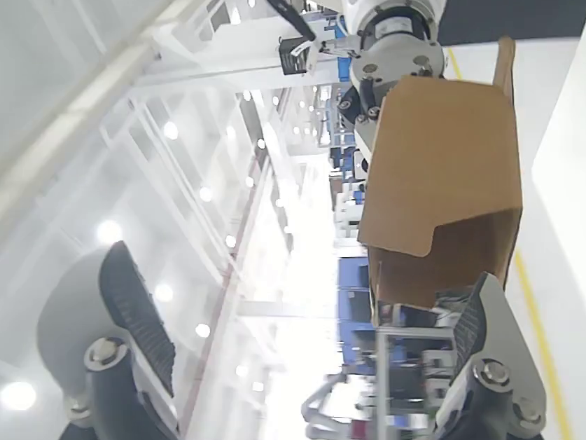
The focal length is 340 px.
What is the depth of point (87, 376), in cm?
7.6
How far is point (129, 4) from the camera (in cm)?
606.0
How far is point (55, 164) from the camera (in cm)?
464.0
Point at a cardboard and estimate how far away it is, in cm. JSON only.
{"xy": [443, 197], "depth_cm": 17.1}
